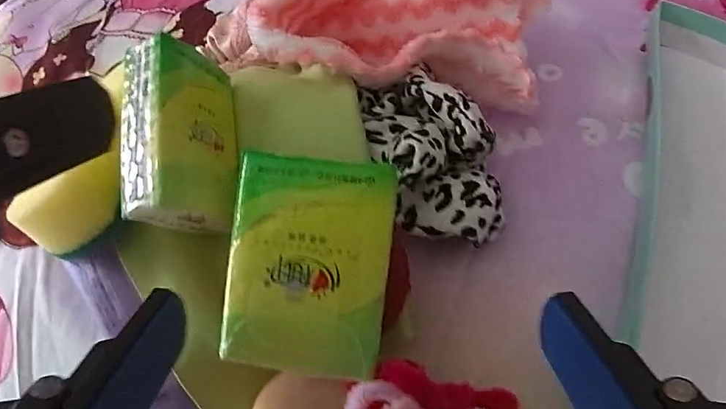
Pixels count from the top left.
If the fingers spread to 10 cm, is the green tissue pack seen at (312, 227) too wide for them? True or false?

false

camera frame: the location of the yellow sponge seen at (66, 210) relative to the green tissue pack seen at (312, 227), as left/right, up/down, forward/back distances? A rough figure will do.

left by 9 cm / up by 0 cm / forward by 1 cm

